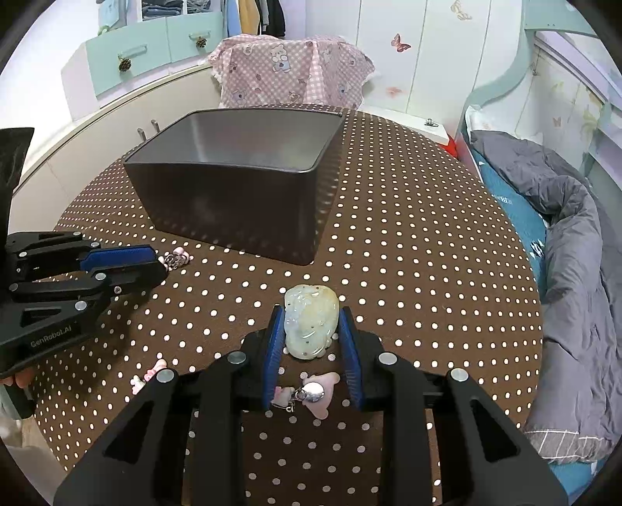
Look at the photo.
the spot at (377, 76) camera range: 120 centimeters
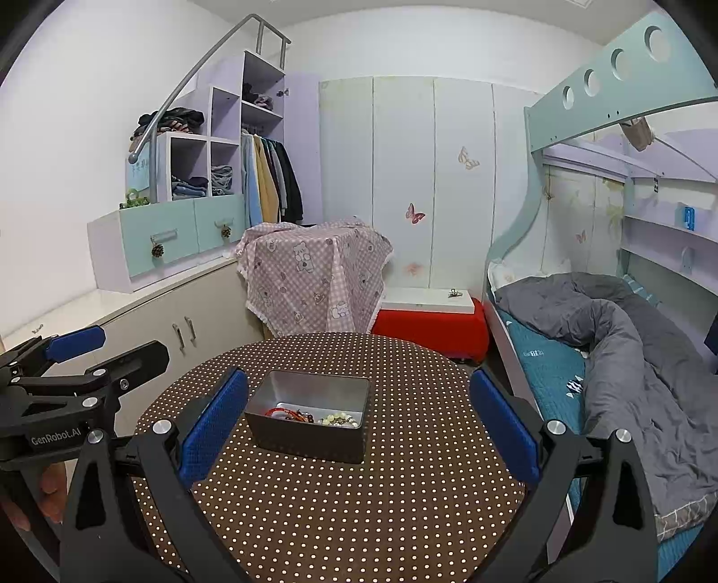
the spot at (277, 422) camera range: 28 centimeters
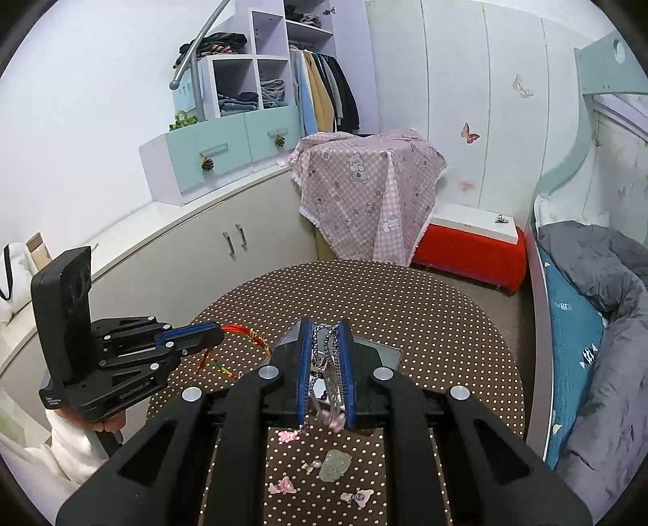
the spot at (411, 414) camera range: 6 centimeters
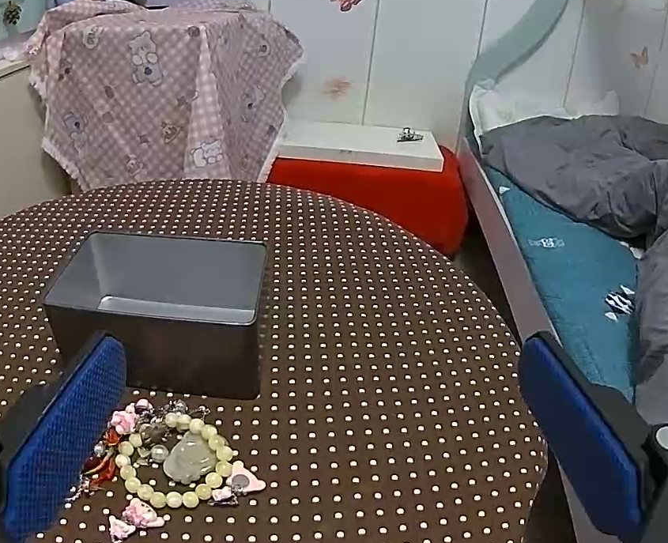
the spot at (73, 145) camera range: 114 centimeters
